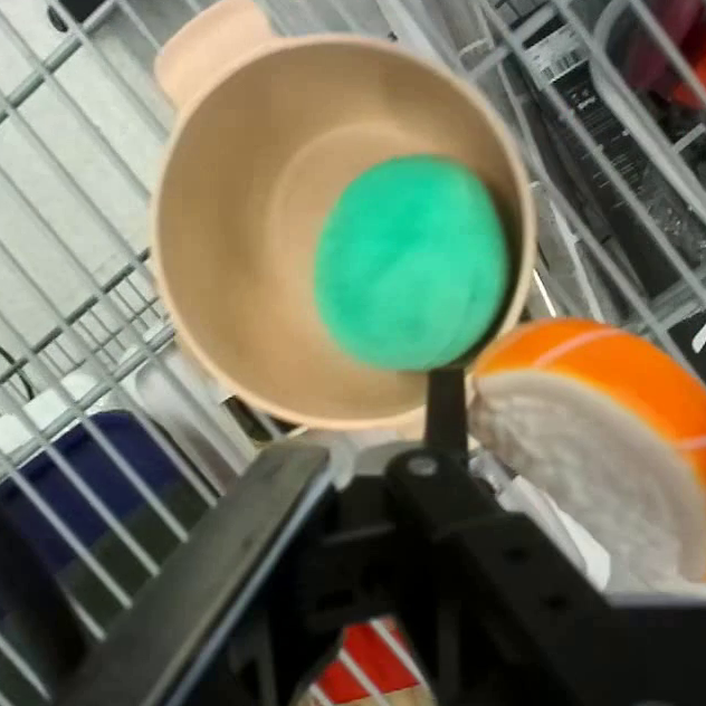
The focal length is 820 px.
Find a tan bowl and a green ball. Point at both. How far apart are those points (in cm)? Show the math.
Tan bowl: at (302, 107), depth ≈ 26.5 cm
Green ball: at (410, 258), depth ≈ 25.7 cm
Offset across the image ≈ 6.1 cm
Depth offset = 26.5 - 25.7 = 0.8 cm
Straight-line distance = √(offset across the image² + depth offset²) = √(6.1² + 0.8²) = 6.2 cm
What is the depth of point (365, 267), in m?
0.26
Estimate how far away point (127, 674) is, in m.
0.08
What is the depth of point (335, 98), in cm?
26.7
